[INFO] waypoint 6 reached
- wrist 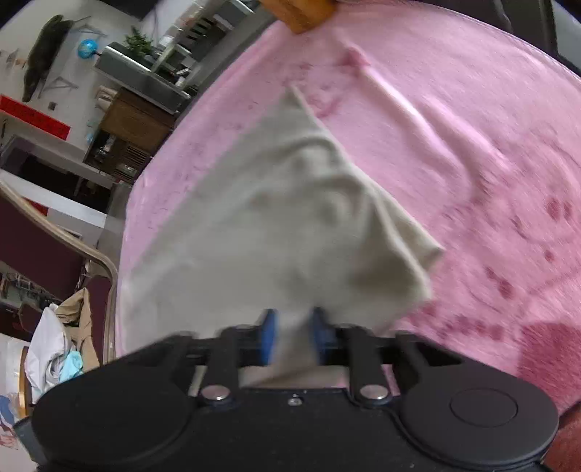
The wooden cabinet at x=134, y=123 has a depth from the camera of 70.3 inches.
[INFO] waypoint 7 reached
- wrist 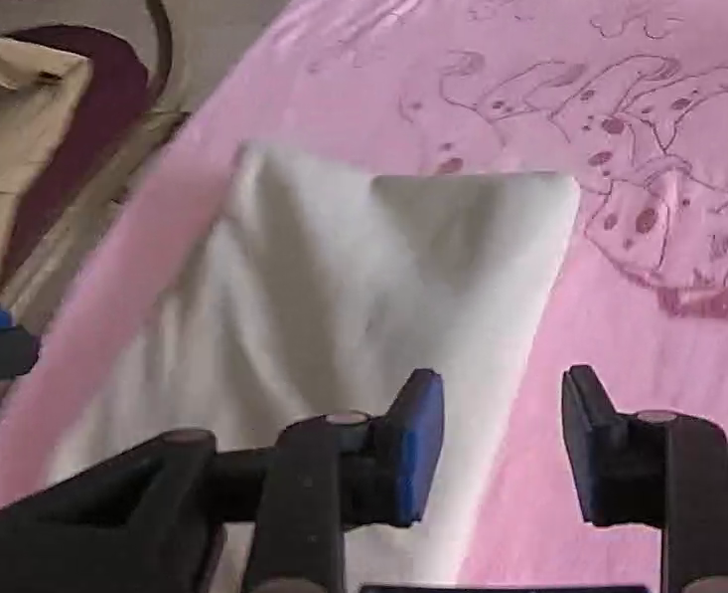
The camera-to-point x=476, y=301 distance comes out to 12.5 inches.
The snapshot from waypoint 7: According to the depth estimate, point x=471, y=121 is 16.8 inches from the camera.
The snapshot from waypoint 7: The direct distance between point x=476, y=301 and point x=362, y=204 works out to 3.8 inches.
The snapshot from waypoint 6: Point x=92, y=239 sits 119.6 inches from the camera.
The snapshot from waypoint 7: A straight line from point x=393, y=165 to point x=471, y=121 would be 2.1 inches long.
